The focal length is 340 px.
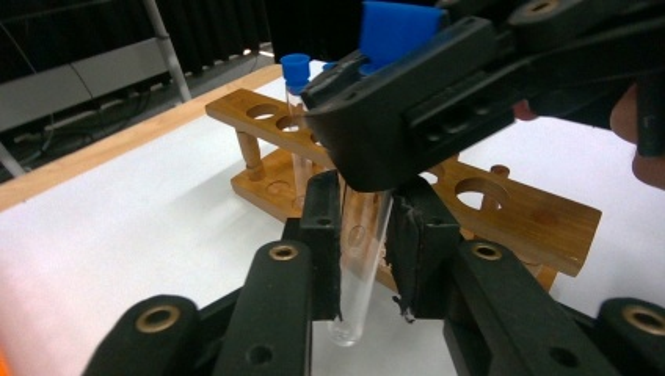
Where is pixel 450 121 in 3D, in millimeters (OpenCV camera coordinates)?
(25, -14, 71)

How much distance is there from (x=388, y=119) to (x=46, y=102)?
5.695 feet

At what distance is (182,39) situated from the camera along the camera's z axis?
2.00 m

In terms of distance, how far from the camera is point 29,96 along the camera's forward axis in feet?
4.22

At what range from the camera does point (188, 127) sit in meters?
0.40

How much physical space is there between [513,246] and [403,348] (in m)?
0.09

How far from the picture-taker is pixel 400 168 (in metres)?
0.08

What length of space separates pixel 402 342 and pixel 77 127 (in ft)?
6.88

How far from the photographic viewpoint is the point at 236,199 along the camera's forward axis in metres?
0.29

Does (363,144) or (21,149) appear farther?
(21,149)

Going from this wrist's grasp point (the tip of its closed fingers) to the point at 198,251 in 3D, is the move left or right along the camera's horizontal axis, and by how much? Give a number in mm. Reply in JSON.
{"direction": "left", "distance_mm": 110}

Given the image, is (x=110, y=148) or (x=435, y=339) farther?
(x=110, y=148)

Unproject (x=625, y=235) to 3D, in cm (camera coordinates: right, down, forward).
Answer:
(20.5, 3.3, 23.7)

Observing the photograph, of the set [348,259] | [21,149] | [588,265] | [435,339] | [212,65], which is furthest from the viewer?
[212,65]

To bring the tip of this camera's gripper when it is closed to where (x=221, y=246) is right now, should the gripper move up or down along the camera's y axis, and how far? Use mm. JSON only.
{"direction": "down", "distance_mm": 36}

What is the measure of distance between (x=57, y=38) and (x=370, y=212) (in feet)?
6.71

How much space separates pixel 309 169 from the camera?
239mm

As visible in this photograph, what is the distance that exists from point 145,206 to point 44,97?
4.773 feet

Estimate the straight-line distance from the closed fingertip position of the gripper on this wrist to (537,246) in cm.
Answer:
7.5

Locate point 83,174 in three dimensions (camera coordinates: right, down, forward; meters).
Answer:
(-0.251, -0.014, 0.341)

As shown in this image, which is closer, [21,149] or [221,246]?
[221,246]

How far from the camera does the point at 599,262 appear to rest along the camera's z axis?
22.2 cm

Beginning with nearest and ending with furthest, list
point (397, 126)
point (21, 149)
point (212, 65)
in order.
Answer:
point (397, 126) → point (21, 149) → point (212, 65)

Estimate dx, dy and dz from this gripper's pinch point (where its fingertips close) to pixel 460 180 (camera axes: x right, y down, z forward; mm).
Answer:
(52, -11, 50)

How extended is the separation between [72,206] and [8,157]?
1.38m

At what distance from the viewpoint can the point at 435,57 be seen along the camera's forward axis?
0.07 metres

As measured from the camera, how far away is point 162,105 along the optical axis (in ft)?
6.12
